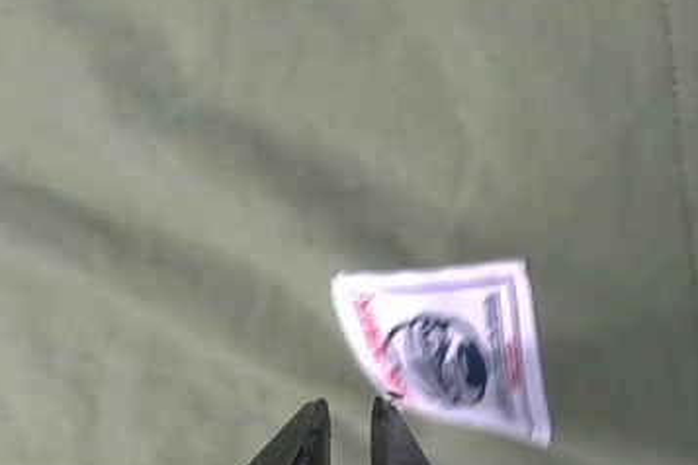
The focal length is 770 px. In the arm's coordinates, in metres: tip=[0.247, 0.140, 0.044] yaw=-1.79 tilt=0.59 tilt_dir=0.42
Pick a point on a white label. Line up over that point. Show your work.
White label: pixel (444, 340)
Spot straight below the gripper: (406, 355)
Gap right in the picture ≈ 0.008 m
Gap up in the picture ≈ 0.005 m
Picture right, in the arm's axes = (cos(yaw), sin(yaw)) = (cos(-1.79), sin(-1.79)) = (-0.217, -0.976)
Picture up, in the arm's axes = (-sin(yaw), cos(yaw)) = (0.976, -0.217)
Move = gap right × picture right + gap up × picture up = 0.008 × (-0.217, -0.976) + 0.005 × (0.976, -0.217) = (0.003, -0.009) m
New position = tip + move = (0.247, 0.140) + (0.003, -0.009) = (0.250, 0.131) m
Distance to move = √(0.003² + (-0.009)²) = 0.009 m
Lined up to begin with (within 0.02 m)? 0.009 < 0.02, so yes
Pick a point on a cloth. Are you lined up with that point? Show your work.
Cloth: pixel (75, 122)
Spot straight below the gripper: (406, 355)
Gap right in the picture ≈ -0.086 m
Gap up in the picture ≈ 0.047 m
Picture right, in the arm's axes = (cos(yaw), sin(yaw)) = (cos(-1.79), sin(-1.79)) = (-0.217, -0.976)
Picture up, in the arm's axes = (-sin(yaw), cos(yaw)) = (0.976, -0.217)
Move = gap right × picture right + gap up × picture up = -0.086 × (-0.217, -0.976) + 0.047 × (0.976, -0.217) = (0.065, 0.074) m
New position = tip + move = (0.247, 0.140) + (0.065, 0.074) = (0.312, 0.214) m
Distance to move = √(0.065² + 0.074²) = 0.098 m
Lined up (within 0.02 m)? 0.098 ≥ 0.02, so no
